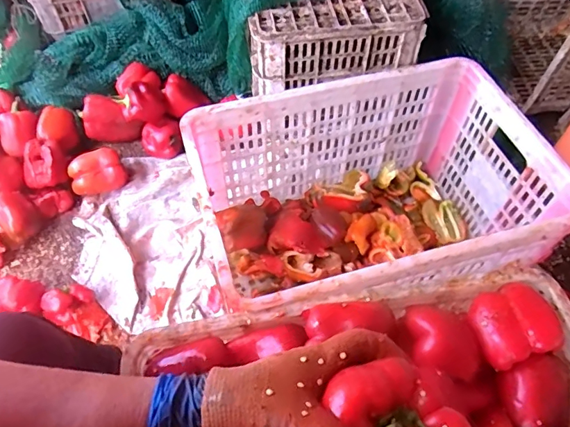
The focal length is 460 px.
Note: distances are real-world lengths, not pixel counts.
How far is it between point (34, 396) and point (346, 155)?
73.3 cm

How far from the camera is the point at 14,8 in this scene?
3.704ft

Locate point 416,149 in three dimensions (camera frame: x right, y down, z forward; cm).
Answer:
(27.4, -13.5, 96.5)

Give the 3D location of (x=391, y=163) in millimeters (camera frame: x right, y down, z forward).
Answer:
(223, -106, 968)

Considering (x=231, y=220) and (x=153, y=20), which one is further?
(x=153, y=20)

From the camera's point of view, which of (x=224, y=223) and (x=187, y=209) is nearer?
(x=224, y=223)

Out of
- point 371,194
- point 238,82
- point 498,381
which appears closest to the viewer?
point 498,381

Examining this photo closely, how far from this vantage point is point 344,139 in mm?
870

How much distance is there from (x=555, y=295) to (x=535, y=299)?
0.04m

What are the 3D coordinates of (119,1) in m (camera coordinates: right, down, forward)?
(-0.403, -0.516, 1.108)

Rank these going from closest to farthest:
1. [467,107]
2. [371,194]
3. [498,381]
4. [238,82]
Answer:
[498,381] → [467,107] → [371,194] → [238,82]

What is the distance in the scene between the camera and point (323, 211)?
87.6cm

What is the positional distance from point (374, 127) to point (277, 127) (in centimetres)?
19.9

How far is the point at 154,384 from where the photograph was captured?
0.28 m

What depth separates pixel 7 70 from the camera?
109.8 cm

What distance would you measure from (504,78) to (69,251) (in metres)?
1.08

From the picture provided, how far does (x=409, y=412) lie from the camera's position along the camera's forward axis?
0.975ft

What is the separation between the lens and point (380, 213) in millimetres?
901

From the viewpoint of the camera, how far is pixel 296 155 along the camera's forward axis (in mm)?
868

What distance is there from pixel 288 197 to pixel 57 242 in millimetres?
473

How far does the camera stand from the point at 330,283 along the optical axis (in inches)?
21.57

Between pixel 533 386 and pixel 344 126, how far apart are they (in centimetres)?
51.0

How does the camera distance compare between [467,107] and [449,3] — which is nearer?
[467,107]
